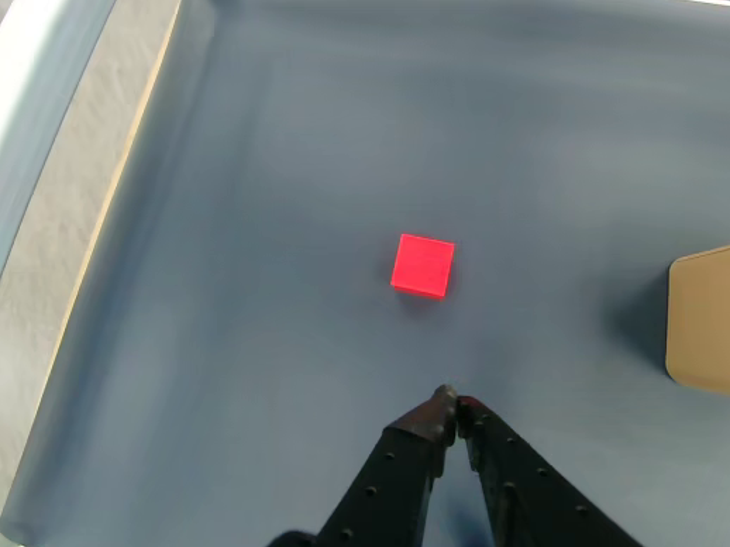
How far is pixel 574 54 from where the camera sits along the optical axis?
197 millimetres

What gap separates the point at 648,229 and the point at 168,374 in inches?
10.91

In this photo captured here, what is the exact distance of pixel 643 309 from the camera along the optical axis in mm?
176

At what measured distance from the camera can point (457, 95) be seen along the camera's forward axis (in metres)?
0.204

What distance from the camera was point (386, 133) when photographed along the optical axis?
20.7cm

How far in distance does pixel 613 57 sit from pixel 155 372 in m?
0.322

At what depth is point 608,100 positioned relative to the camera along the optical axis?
0.627ft

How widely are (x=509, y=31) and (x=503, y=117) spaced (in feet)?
0.189

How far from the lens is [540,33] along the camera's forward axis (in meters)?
0.201

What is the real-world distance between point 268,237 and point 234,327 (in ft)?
0.179

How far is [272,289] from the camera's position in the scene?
0.663 feet

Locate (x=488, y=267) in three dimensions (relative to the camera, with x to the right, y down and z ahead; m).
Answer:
(0.069, -0.003, 0.189)

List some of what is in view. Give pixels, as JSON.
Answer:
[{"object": "red cube", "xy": [424, 265]}]

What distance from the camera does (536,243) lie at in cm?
18.8

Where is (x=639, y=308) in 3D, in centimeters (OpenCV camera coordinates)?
(14.5, 1.8, 17.7)
